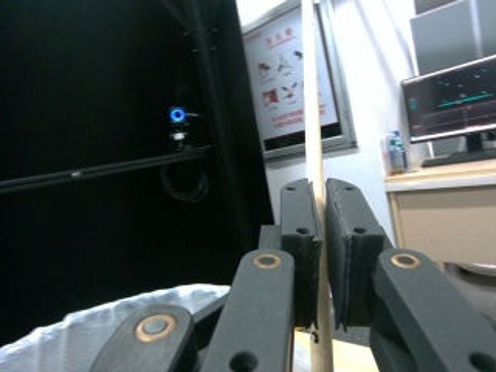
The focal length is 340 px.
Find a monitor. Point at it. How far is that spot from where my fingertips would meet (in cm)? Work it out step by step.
Where the fingertips would meet: pixel (315, 205), depth ~ 11.2 cm
Monitor: pixel (473, 98), depth ~ 161.2 cm
Ahead = object depth - fingertip depth = 161.2 - 11.2 = 150.0 cm
Right of the fingertips ~ 88.1 cm
Down from the fingertips ~ -42.8 cm
Total distance = sqrt(ahead**2 + right**2 + down**2) = sqrt(150.0**2 + 88.1**2 + (-42.8)**2) = 179.1 cm
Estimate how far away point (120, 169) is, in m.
1.445
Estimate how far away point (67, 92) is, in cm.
131.9
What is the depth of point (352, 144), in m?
1.631
